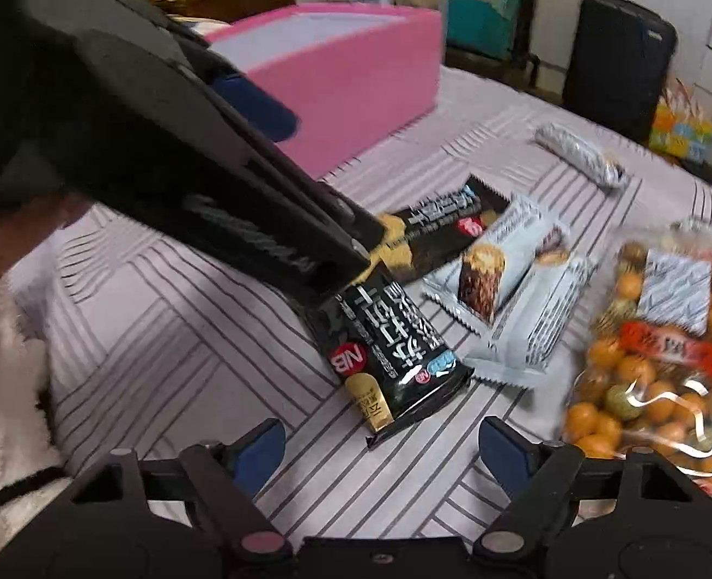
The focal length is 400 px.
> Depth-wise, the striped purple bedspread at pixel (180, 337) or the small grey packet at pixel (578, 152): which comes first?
The striped purple bedspread
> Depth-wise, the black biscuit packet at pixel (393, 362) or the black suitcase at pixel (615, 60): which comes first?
The black biscuit packet
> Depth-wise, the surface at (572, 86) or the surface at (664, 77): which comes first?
The surface at (664, 77)
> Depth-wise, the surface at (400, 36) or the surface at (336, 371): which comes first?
The surface at (336, 371)
